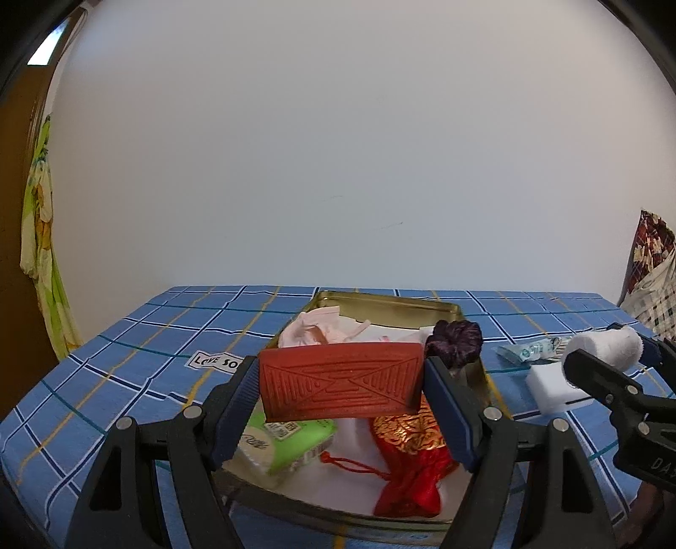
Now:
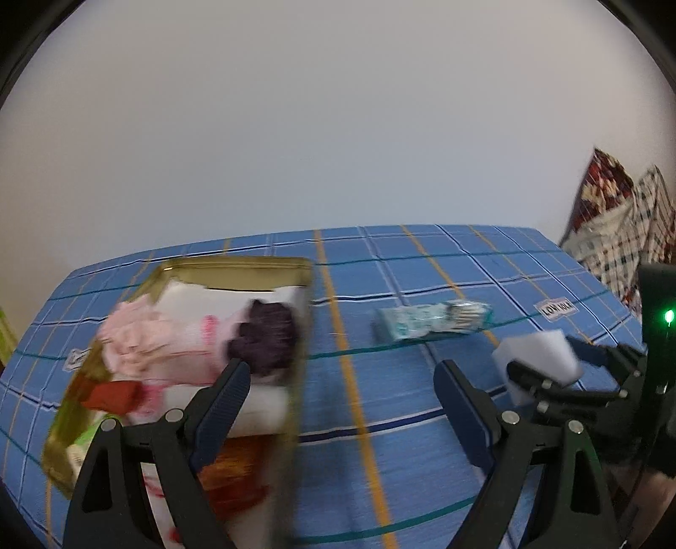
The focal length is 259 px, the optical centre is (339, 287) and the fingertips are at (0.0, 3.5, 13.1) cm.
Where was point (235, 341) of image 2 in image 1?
[435, 344]
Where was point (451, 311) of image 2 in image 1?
[554, 342]
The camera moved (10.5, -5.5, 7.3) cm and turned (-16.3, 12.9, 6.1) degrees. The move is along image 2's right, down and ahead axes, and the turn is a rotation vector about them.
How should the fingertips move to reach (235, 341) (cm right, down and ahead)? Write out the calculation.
In image 1: (435, 344)
Lens distortion: too large to triangulate
Depth: about 15.7 cm
Right of the camera: about -6.8 cm
Down from the camera: about 3.5 cm
From the fingertips = (right, down, depth) - fingertips = (-6.8, 3.5, 15.7) - (0.0, 3.5, 13.1) = (-6.8, 0.0, 2.6) cm
Between the fingers? no
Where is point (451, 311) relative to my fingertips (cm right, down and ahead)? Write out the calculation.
In image 1: (554, 342)
Lens distortion: too large to triangulate
Depth: about 21.6 cm
Right of the camera: about 9.9 cm
Down from the camera: about 2.2 cm
From the fingertips = (right, down, depth) - fingertips = (9.9, 2.2, 21.6) - (0.0, 3.5, 13.1) = (9.9, -1.3, 8.5) cm
Between the fingers? no
